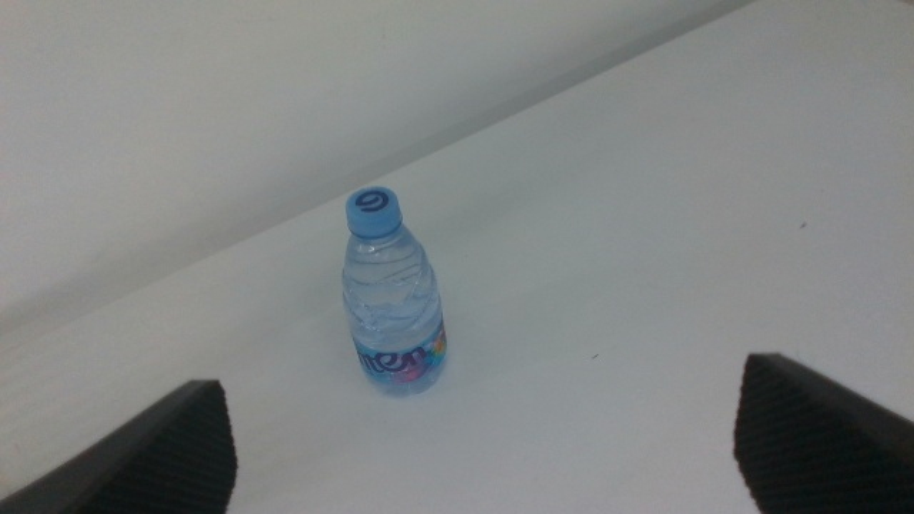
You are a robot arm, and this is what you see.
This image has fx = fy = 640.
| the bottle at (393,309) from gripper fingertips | 0.29 m |
